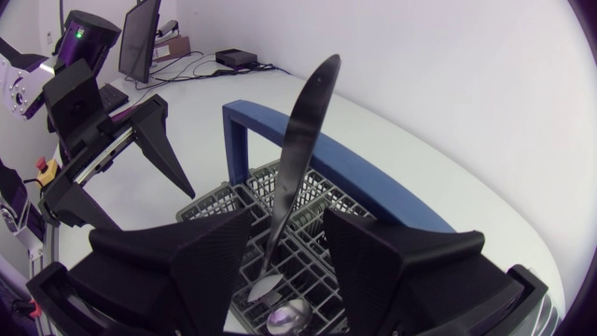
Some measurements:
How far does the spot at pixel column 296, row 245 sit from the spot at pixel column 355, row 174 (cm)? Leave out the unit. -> 9.8
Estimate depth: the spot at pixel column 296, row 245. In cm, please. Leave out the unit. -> 15.6
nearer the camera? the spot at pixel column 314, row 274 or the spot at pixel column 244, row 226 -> spot at pixel column 244, row 226
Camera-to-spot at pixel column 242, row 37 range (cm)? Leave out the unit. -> 100.5
